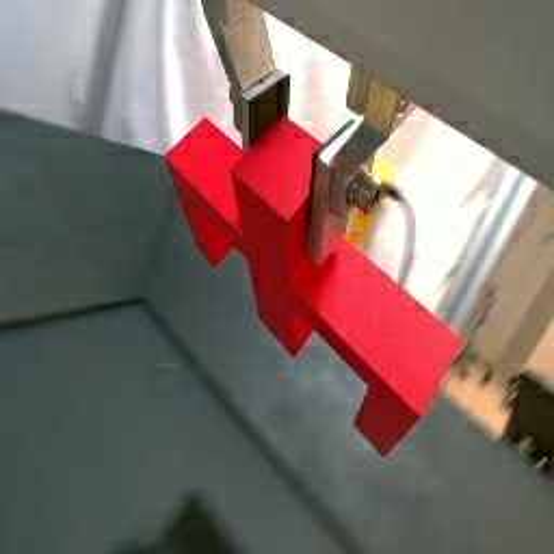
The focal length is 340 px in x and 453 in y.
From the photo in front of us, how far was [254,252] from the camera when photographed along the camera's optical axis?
0.507ft

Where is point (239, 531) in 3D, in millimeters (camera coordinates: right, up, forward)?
(-34, -204, 363)

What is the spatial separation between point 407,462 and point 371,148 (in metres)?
0.427

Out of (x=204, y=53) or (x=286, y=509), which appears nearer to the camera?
(x=286, y=509)

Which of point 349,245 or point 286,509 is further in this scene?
point 286,509

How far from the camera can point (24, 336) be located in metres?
0.413

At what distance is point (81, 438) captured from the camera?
1.159ft

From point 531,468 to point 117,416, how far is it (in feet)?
1.696

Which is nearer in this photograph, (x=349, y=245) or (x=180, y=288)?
(x=349, y=245)

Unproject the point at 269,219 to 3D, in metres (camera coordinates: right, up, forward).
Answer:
(0.000, 0.017, 0.128)

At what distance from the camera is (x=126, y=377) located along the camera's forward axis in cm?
44.4

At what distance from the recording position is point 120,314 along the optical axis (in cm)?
52.9

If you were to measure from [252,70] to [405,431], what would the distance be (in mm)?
123

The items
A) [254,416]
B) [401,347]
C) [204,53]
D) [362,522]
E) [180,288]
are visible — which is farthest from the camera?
[204,53]

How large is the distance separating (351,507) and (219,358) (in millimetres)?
241

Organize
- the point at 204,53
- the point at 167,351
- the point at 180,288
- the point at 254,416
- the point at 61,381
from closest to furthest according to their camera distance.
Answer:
1. the point at 61,381
2. the point at 254,416
3. the point at 167,351
4. the point at 180,288
5. the point at 204,53

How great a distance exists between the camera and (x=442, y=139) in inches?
22.35

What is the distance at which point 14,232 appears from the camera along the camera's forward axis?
420mm

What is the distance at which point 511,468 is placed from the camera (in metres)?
0.432

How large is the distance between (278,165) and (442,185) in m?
0.532

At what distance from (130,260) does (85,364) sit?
174 mm

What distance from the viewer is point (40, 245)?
445mm

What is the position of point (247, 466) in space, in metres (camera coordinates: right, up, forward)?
(-0.029, -0.179, 0.431)
